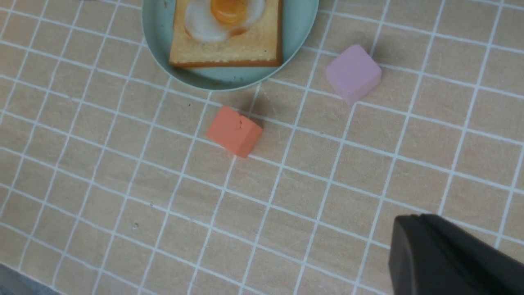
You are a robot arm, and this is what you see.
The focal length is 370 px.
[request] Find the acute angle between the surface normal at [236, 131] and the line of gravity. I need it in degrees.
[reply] Approx. 1°
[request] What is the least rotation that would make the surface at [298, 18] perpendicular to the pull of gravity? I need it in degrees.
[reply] Approx. 15°
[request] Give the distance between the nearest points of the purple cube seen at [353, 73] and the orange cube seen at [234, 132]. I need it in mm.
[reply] Approx. 75 mm
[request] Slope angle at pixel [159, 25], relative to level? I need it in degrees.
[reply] Approx. 36°
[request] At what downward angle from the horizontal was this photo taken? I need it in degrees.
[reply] Approx. 73°
